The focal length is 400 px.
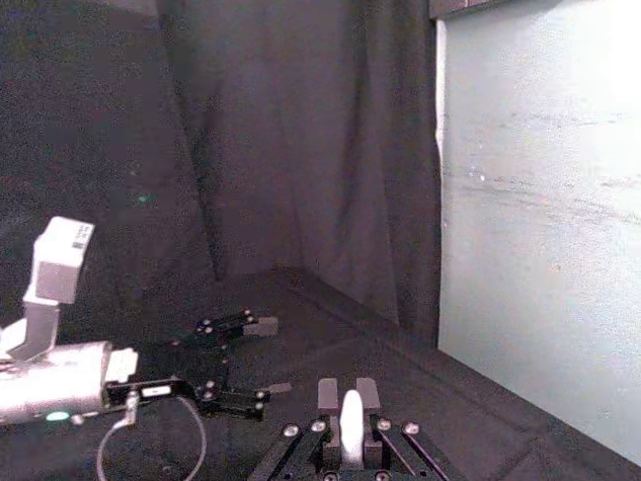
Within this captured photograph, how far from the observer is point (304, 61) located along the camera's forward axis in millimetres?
759

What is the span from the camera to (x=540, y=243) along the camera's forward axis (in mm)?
709

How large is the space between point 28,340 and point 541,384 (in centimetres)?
83.0

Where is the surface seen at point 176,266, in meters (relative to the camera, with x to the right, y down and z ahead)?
(-0.286, 0.052, 0.791)

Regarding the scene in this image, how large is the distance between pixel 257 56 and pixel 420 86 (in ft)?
1.052

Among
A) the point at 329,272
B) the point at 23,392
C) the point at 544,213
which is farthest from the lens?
the point at 329,272

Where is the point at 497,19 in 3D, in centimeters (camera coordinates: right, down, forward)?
(30.7, -38.2, 68.5)

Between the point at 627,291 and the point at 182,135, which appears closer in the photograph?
the point at 627,291

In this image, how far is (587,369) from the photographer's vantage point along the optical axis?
687mm

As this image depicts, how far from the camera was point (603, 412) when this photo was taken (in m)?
0.682

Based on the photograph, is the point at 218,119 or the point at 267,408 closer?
the point at 267,408

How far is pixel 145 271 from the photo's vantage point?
76.5 cm

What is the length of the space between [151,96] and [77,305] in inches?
15.77

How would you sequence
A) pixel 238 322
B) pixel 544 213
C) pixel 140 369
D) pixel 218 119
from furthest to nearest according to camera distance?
pixel 218 119, pixel 544 213, pixel 238 322, pixel 140 369

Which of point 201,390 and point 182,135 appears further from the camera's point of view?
point 182,135

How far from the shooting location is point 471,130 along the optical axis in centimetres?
77.9

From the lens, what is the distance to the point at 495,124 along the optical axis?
733 millimetres

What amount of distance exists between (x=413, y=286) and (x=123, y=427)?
0.641 m

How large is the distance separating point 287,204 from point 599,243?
1.865ft

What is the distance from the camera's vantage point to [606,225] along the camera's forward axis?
2.014 ft

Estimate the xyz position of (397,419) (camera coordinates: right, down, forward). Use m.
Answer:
(0.084, 0.196, 0.433)

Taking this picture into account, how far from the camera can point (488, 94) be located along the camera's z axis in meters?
0.732

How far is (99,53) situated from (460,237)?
75.1 cm
